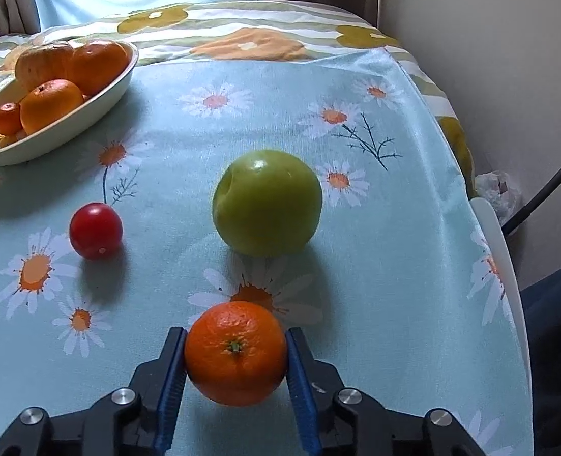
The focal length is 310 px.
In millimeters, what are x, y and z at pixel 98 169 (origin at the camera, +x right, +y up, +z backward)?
(-131, 46, -198)

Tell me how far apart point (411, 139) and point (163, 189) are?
19.6cm

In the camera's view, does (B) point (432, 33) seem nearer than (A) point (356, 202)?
No

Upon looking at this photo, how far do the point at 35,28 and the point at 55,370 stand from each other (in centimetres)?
184.2

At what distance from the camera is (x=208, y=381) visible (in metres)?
0.094

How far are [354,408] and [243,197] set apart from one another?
0.092 metres

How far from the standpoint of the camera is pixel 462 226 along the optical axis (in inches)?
6.53

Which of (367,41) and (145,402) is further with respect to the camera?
(367,41)

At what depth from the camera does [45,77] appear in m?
0.218

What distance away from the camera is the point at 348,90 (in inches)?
10.79

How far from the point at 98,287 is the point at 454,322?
194mm

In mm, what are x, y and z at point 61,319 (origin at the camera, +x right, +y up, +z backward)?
(-117, -48, -133)

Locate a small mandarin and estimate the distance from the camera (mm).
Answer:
(236, 352), 95 mm

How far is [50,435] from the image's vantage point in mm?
50

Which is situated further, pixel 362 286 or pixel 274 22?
pixel 274 22

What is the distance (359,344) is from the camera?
14.1 cm

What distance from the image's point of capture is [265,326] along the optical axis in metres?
0.105

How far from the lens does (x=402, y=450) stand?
6.3 centimetres
